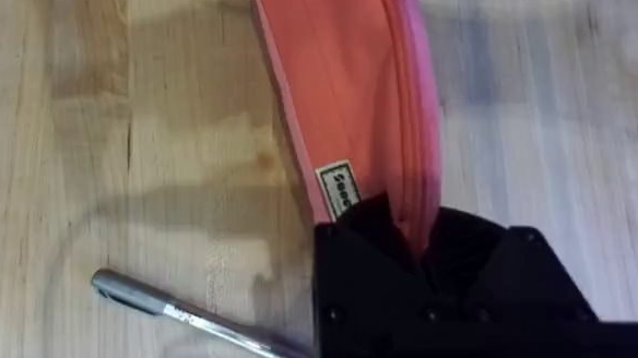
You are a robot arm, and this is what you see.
Q: please estimate depth for the grey pen seen at [197, 321]
[centimeters] Leave out the unit.
A: 23.1
Q: I need to know which of the point at [248, 279] and the point at [510, 116] is farther from the camera.
A: point at [510, 116]
Q: What's the 3D distance the grey pen seen at [197, 321] to the point at [60, 129] (centimeters)? Leave out the unit.
A: 14.5
Q: Please report the distance between the lens and the point at [319, 154]. [centimeters] Leave out the unit.
A: 20.9
Q: Work out how far the point at [510, 116] is from the point at [95, 355]. [centimeters] Leave out the unit.
A: 31.1
